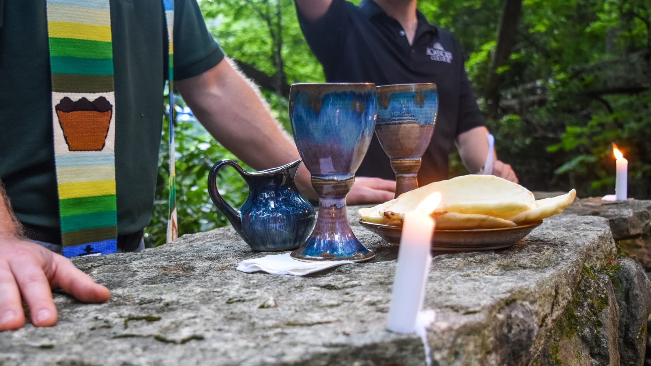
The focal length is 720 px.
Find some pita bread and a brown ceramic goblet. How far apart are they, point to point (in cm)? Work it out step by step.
Pita bread: at (468, 197), depth ≈ 86.5 cm
Brown ceramic goblet: at (406, 128), depth ≈ 95.7 cm
Gap in the image plane ≈ 10.9 cm
Depth gap = 95.7 − 86.5 = 9.2 cm
Total distance = √(gap in the image plane² + depth gap²) = √(10.9² + 9.2²) = 14.3 cm
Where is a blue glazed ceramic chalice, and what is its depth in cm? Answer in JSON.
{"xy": [332, 159], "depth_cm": 78.8}
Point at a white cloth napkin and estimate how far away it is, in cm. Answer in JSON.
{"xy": [286, 264], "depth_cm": 79.1}
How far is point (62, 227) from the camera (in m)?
0.981
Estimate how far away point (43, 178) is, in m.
0.969
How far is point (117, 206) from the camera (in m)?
1.050
